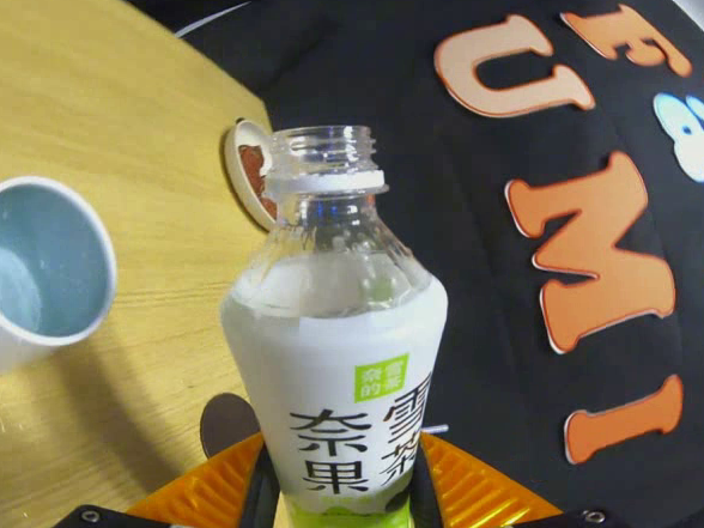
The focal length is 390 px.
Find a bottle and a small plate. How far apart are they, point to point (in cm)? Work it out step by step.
Bottle: pixel (334, 305), depth ≈ 8.3 cm
Small plate: pixel (244, 135), depth ≈ 60.9 cm
Offset across the image ≈ 32.7 cm
Depth offset = 60.9 − 8.3 = 52.6 cm
Total distance = √(offset across the image² + depth offset²) = √(32.7² + 52.6²) = 61.9 cm
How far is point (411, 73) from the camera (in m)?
0.730
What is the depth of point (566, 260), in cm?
63.2
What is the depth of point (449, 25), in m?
0.714
